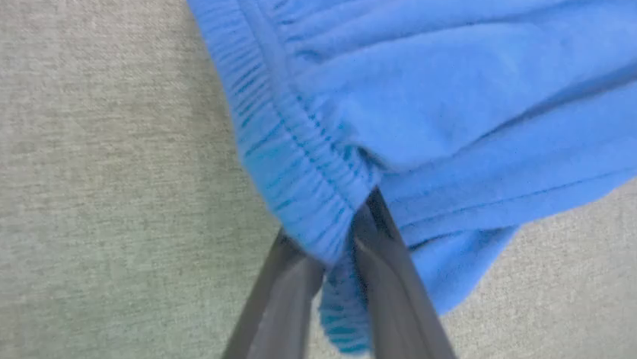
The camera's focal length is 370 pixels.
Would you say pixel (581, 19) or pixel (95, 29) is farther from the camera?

Pixel (581, 19), it's more distant.

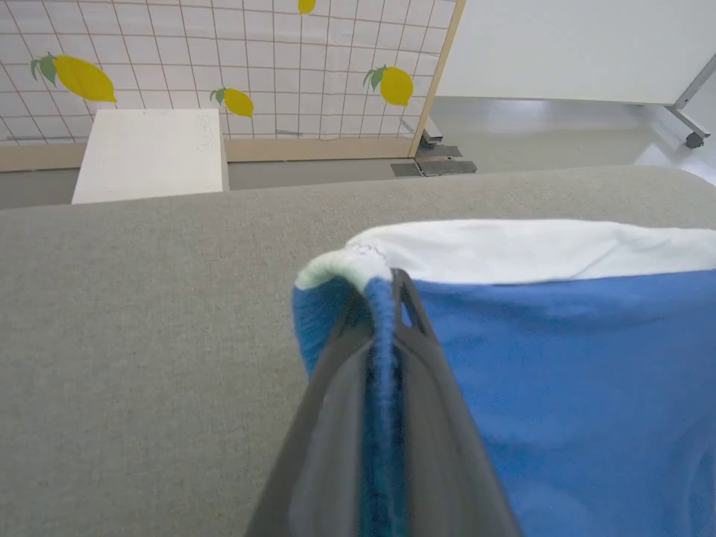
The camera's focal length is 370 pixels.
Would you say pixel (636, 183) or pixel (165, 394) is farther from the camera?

Pixel (636, 183), it's more distant.

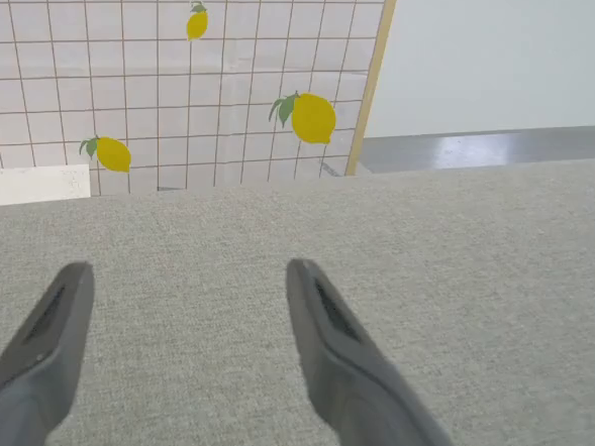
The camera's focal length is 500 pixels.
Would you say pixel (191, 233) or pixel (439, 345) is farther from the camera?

Pixel (191, 233), it's more distant.

